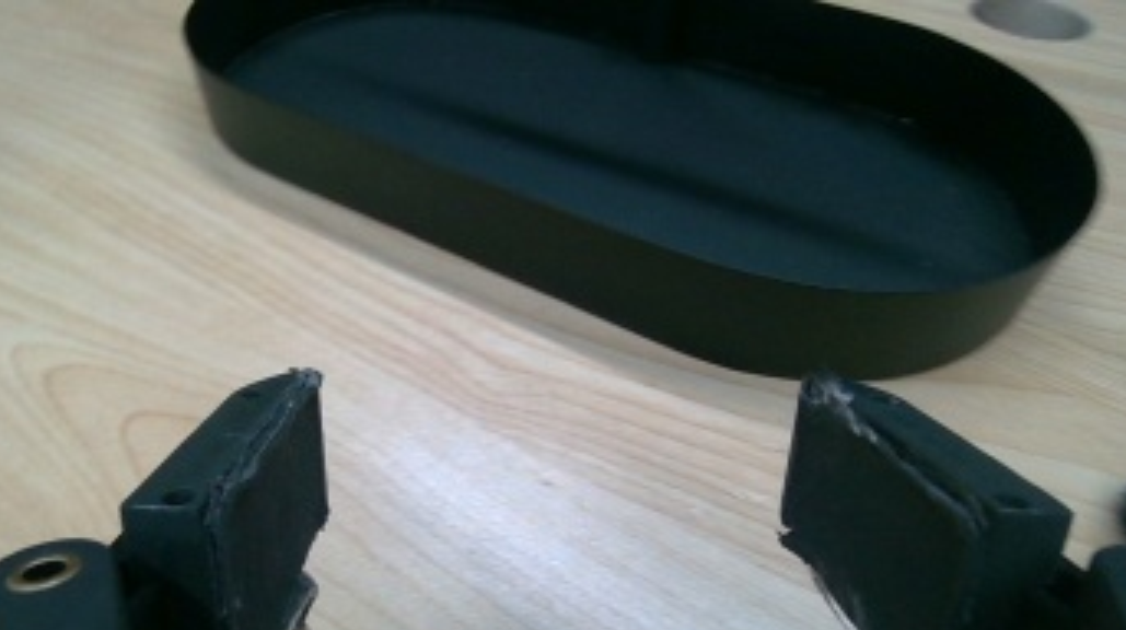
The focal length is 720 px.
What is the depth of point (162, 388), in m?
0.176
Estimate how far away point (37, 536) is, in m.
0.149
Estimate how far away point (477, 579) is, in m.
0.143
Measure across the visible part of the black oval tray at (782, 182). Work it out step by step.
Physical span ~ 21.8 cm
Edges: (310, 188), (1094, 188)
Span in pixels = 1094 - 310 = 784 px
